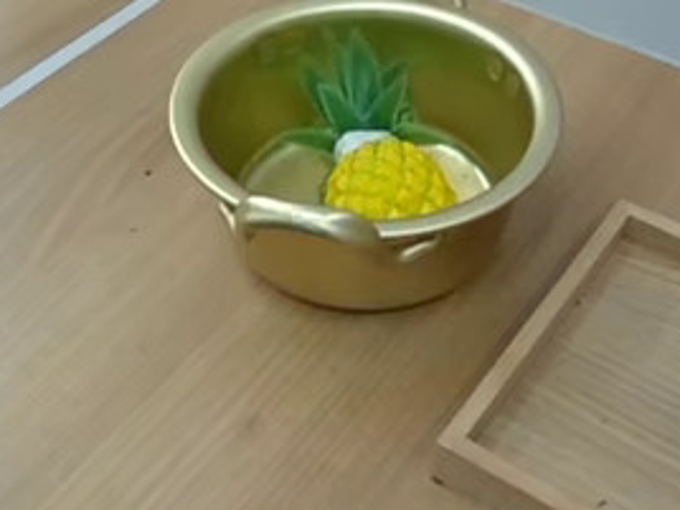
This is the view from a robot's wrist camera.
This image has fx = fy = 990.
* **shallower of the spot at column 204, row 252 and the spot at column 318, row 493:** spot at column 318, row 493
* **the spot at column 123, row 379 camera range (inches):** 16.1
* **viewer distance to the spot at column 353, row 338 (inches):** 16.5
